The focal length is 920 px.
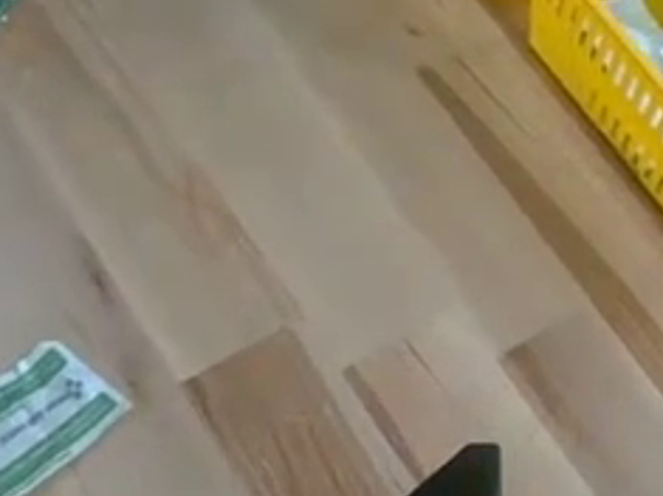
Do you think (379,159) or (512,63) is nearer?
(379,159)

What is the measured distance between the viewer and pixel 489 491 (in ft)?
0.29

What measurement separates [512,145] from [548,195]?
25mm

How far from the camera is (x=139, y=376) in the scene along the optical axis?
0.29 m

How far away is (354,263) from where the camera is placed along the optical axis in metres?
0.31

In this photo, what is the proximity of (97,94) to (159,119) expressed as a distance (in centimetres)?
2.2

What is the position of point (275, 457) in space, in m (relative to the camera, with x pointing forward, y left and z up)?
(0.278, 0.016, -0.063)

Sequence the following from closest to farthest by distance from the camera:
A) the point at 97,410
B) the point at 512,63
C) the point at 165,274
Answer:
the point at 97,410 → the point at 165,274 → the point at 512,63

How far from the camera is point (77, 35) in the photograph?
0.35 m

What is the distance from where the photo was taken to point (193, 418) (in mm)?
282

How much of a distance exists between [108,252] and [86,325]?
26 millimetres

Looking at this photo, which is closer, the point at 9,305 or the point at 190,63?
the point at 9,305

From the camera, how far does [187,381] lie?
0.29m

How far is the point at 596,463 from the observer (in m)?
0.28

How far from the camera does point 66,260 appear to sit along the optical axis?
0.30m

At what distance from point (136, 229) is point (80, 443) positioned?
7.2 centimetres

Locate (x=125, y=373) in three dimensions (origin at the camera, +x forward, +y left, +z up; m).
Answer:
(0.288, 0.060, -0.038)

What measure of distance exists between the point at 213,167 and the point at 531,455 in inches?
5.68

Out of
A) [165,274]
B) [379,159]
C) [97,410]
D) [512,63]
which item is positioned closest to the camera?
[97,410]

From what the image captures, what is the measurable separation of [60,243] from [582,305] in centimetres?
17.1

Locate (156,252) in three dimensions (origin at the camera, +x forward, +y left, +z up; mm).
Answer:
(309, 54, -2)

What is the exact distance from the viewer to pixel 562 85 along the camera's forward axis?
360 millimetres
